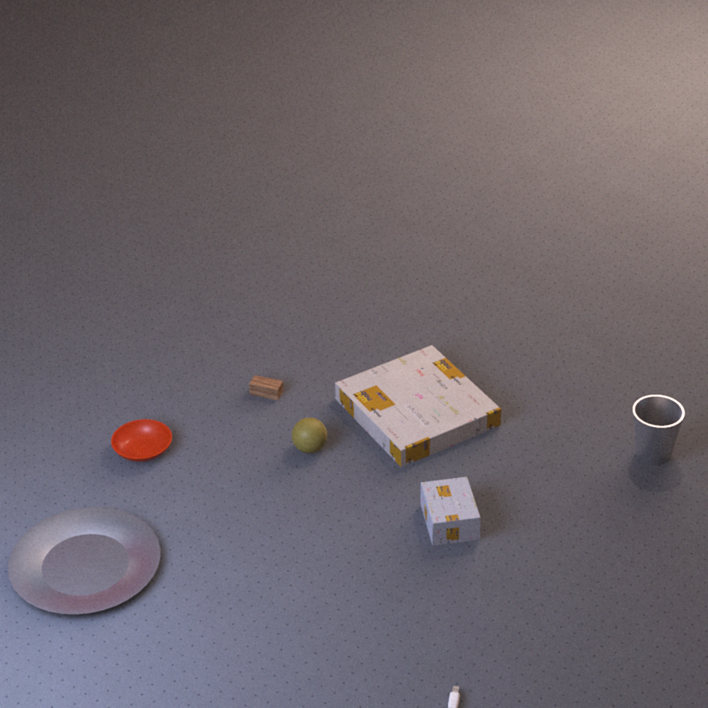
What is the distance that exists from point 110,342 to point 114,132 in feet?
2.455

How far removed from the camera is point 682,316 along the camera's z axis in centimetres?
298.6

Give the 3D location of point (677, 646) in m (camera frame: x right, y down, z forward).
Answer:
(0.460, 0.415, 2.360)

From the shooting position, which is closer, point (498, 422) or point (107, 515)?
point (107, 515)

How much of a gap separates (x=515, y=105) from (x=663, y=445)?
119.7 cm

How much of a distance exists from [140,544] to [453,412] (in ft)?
1.840

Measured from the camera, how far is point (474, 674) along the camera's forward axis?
2.325 m

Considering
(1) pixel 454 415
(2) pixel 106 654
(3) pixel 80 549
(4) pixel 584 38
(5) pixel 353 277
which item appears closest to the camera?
(2) pixel 106 654

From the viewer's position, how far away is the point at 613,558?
8.209 feet

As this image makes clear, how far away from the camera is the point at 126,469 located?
2.684 m

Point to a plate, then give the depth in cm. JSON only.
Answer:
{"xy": [83, 560], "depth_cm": 251.4}

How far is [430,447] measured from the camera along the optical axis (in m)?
2.686

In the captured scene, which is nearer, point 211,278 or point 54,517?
point 54,517

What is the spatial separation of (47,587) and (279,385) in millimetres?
559

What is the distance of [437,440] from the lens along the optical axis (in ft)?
8.814

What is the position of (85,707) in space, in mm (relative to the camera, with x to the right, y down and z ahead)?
(-370, 487, 2290)

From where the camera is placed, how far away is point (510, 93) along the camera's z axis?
11.987 feet

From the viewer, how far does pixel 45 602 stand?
2432 mm

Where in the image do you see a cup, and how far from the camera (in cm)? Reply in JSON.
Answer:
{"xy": [656, 427], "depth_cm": 260.5}
